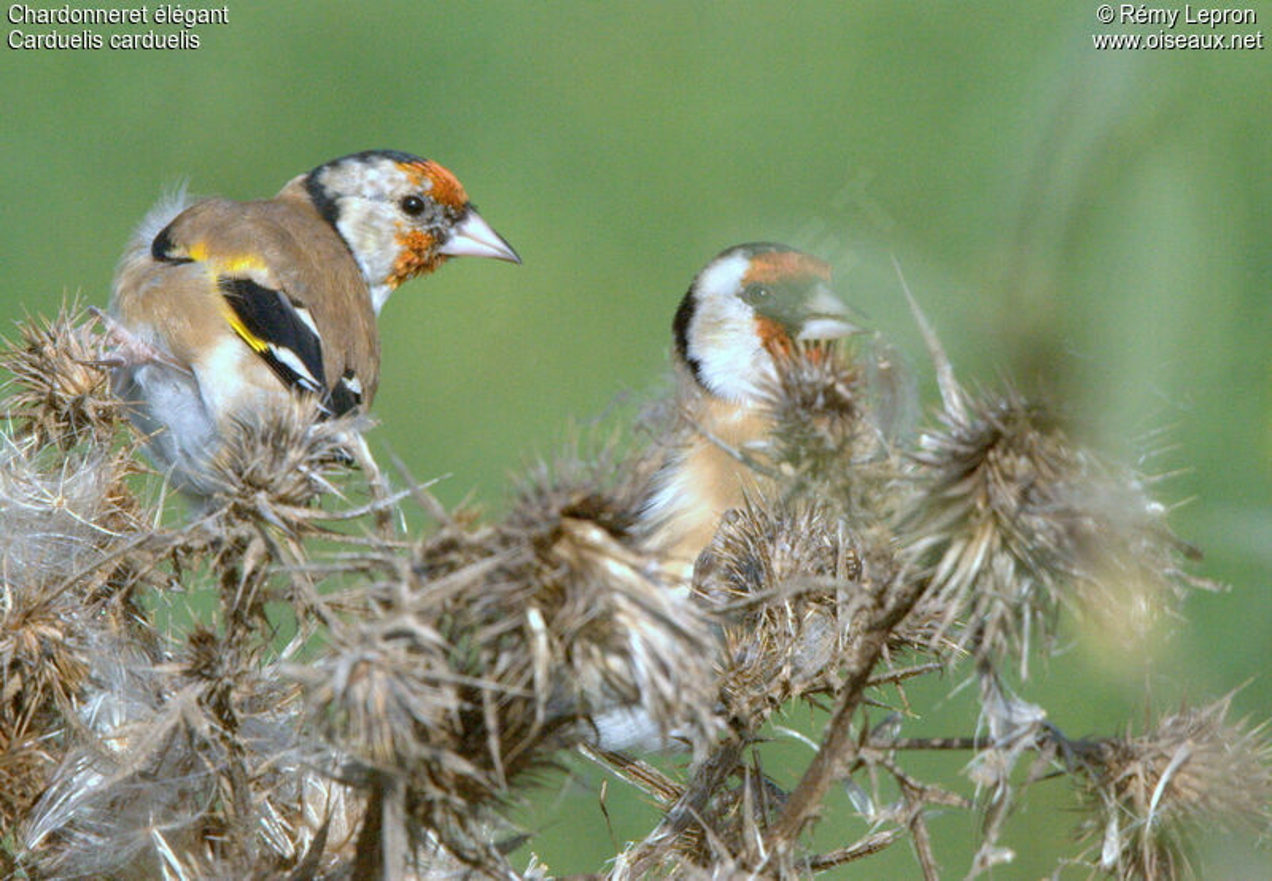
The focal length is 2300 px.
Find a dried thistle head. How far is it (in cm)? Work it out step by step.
Location: (1034, 527)
Endpoints: (916, 460), (1164, 603)
Size in the image = sqrt((1164 - 916)^2 + (603 - 460)^2) = 286 px
Physical size: about 4.1 cm
Distance from the camera = focal length * physical size / size in the image = 2300 * 4.1 / 286 = 33.0 cm
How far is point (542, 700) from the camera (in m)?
0.319
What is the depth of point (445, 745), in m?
0.325
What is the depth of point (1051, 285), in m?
0.301
